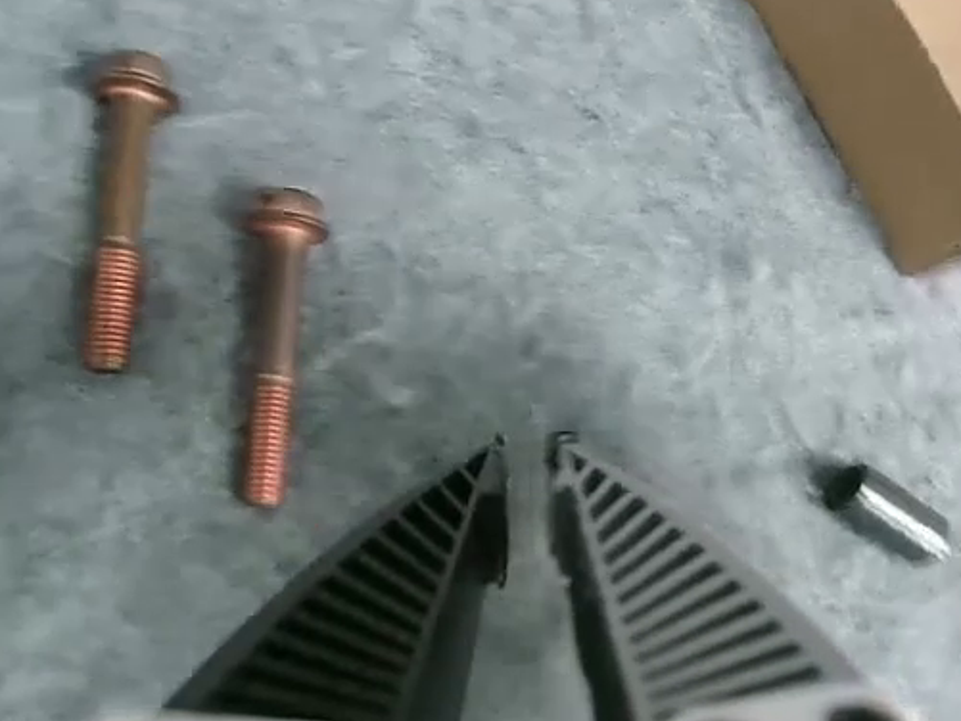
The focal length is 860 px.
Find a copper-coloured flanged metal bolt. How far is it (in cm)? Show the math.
Location: (135, 94)
Edge pixels: (125, 366), (136, 52)
Apparent size = √((136 - 125)² + (366 - 52)²) = 314 px
Real size ≈ 7.4 cm
Distance = focal length · real size / apparent size = 860 · 7.4 / 314 = 20.3 cm
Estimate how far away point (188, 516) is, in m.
0.19
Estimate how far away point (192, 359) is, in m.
0.20
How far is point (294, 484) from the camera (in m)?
0.20
